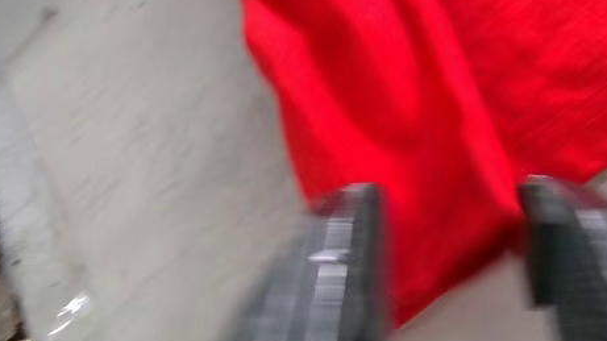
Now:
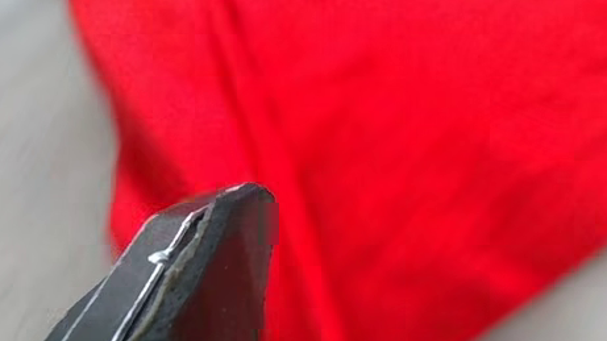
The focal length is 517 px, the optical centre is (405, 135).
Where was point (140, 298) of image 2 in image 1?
on the gripper
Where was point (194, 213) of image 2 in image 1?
on the gripper
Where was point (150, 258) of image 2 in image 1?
on the gripper
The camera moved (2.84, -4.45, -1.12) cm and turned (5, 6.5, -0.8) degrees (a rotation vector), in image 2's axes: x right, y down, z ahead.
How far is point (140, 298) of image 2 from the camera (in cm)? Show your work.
In image 1: it moves with the camera, so can't triangulate
Depth by eye ≈ 6.0 cm
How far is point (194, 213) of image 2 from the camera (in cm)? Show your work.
In image 1: it moves with the camera, so can't triangulate
Depth by eye ≈ 7.4 cm
